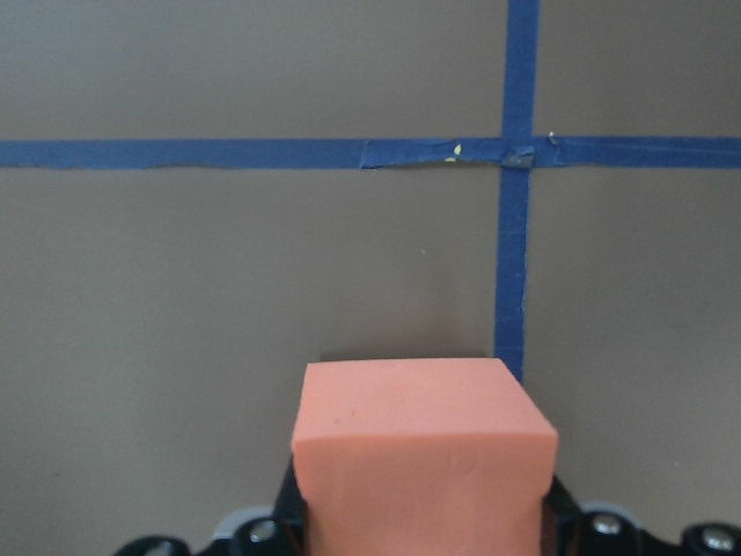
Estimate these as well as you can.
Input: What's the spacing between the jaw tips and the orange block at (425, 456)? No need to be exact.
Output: 5 centimeters
